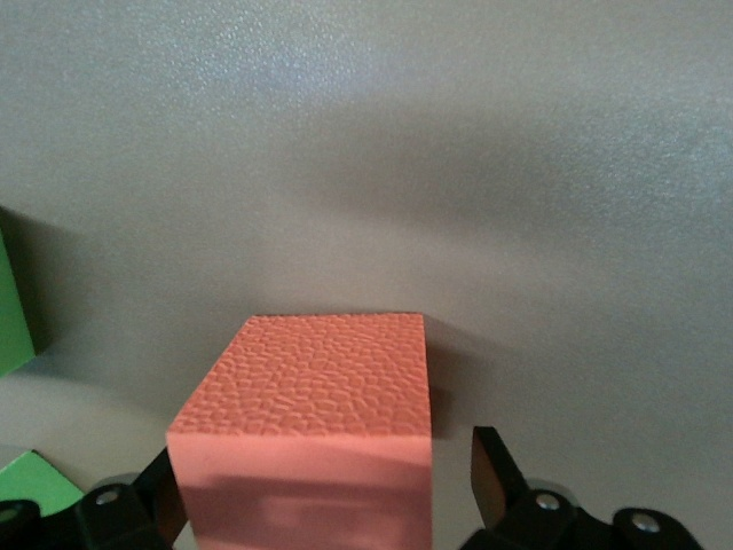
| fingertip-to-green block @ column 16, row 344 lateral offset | left 0.119 m |
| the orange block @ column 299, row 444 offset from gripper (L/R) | left 0.005 m |
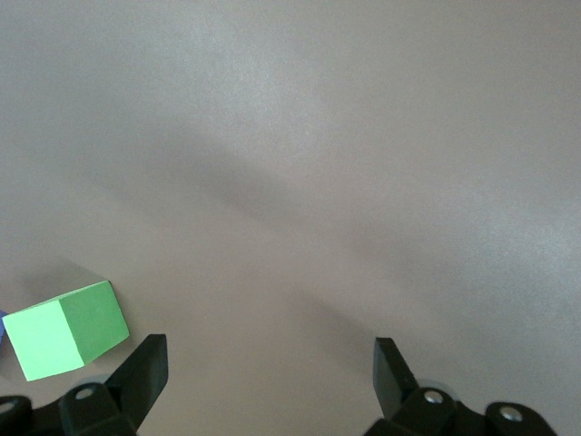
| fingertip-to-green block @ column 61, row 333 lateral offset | left 0.180 m |
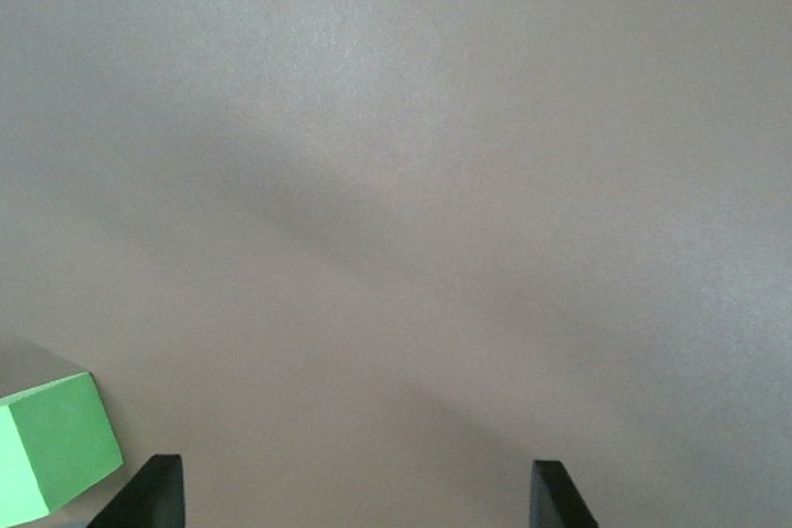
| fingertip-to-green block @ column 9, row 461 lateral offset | left 0.180 m |
